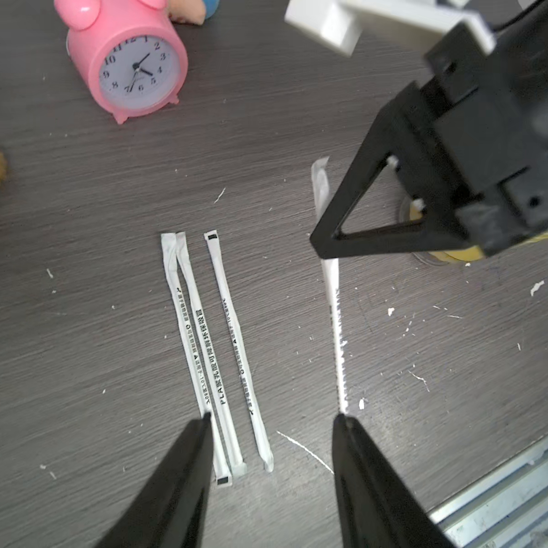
> What two moves in the plane perpendicular to the gripper's axis would put the TCP in line with the pink alarm clock at pixel column 133, row 65?
Left 13.3cm / up 11.5cm
> What is the depth gap between the gripper fingertips and the pink alarm clock at pixel column 133, row 65, along the approach direction only?
~28.9cm
